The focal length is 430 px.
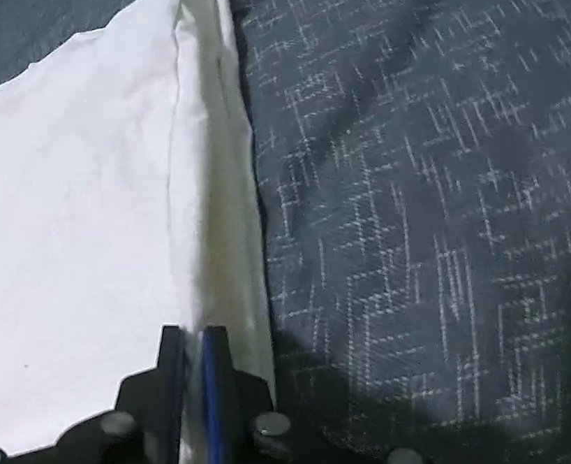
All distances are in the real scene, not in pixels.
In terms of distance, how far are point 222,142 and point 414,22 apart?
0.097m

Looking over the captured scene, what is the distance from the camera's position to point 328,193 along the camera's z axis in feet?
0.522

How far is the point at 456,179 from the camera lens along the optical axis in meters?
0.137

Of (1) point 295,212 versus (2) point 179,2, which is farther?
(2) point 179,2

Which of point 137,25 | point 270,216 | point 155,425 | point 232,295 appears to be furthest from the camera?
point 137,25

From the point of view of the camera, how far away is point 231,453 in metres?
0.074

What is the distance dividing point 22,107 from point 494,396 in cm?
32.2

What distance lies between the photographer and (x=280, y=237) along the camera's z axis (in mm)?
162

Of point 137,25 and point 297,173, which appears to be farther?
point 137,25

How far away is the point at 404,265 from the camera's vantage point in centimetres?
13.8

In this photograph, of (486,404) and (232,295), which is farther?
(232,295)

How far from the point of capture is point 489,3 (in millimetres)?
149

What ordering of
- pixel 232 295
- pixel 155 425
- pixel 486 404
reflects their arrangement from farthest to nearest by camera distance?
1. pixel 232 295
2. pixel 486 404
3. pixel 155 425

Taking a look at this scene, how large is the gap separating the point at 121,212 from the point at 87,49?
5.74 inches

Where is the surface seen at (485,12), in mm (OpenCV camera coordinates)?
(87, -87, 149)

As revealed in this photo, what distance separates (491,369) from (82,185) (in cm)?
18.7

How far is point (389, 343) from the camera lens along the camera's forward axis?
0.131 m

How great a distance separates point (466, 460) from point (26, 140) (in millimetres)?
290

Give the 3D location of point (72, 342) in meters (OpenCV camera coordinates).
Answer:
(-0.084, 0.045, 0.157)

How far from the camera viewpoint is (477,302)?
12.2 cm

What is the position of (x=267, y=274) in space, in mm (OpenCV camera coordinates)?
(-7, 15, 159)

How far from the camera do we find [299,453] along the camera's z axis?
7.2cm

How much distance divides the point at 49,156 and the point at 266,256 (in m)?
0.149
